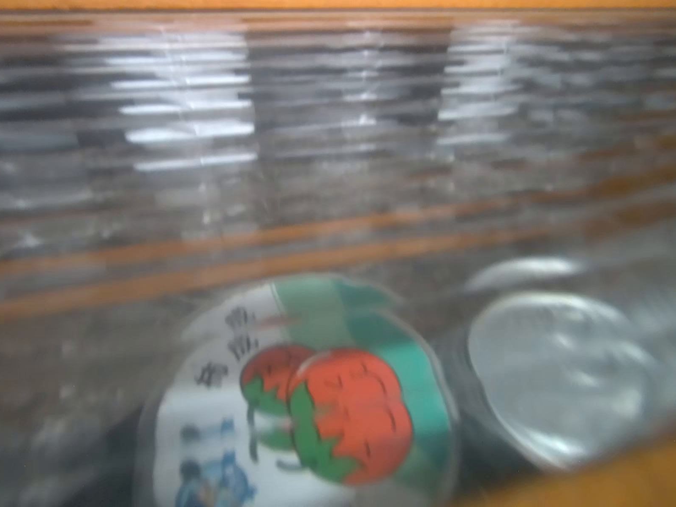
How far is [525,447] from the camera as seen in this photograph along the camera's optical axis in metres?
0.124

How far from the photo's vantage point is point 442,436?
0.112m

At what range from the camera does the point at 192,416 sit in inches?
4.00

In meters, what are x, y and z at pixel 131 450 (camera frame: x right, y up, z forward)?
(-0.050, -0.044, 0.064)

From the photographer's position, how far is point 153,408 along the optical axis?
125 millimetres

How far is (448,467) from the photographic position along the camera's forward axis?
132 millimetres

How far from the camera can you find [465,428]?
3.37 inches

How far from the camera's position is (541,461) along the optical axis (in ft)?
0.405

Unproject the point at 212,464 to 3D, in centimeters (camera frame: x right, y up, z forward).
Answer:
(-4.4, -6.9, 9.7)

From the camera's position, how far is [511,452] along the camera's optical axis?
0.148 metres

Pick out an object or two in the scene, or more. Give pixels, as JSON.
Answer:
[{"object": "squat tomato-labelled tin can", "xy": [304, 394]}]
